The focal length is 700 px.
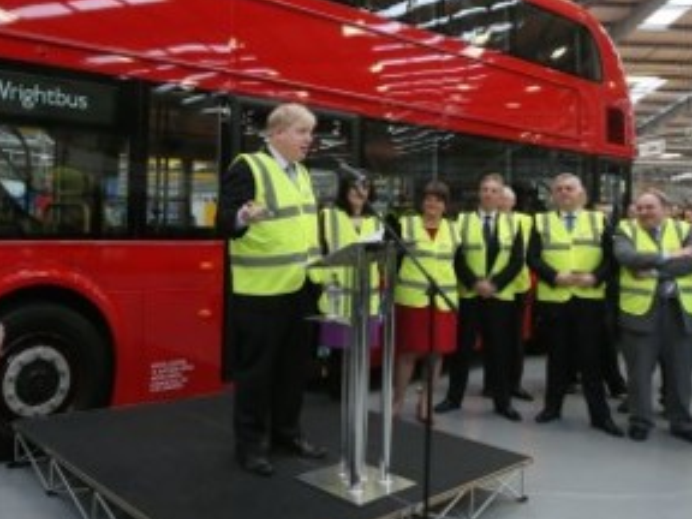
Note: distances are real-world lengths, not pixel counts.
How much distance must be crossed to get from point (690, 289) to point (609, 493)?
1.70 meters

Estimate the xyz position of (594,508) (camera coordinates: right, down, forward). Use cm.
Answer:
(114, 116, 375)

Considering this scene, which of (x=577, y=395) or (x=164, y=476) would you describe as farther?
(x=577, y=395)

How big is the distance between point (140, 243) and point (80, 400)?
0.91 m

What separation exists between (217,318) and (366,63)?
2.11m

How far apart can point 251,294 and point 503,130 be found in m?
3.97

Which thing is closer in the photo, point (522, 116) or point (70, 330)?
point (70, 330)

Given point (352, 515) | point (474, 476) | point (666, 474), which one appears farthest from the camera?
point (666, 474)

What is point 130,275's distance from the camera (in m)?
3.78

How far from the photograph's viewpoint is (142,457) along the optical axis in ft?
10.3

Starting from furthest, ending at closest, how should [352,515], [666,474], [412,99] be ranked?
[412,99], [666,474], [352,515]

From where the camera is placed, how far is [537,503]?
3.74 meters

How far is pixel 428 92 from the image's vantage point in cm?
552

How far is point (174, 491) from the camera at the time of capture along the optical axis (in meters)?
2.84

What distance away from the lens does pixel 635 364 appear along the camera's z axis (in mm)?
5005

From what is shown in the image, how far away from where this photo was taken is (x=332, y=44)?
4.74m

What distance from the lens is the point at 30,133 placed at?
130 inches

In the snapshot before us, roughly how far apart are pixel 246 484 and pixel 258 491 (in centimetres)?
8

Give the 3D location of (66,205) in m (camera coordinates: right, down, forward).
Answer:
(-1.47, -0.28, 3.48)

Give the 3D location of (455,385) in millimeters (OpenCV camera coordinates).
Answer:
(742, 892, 5447)

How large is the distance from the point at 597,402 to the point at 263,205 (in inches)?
127

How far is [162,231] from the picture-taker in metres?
3.90
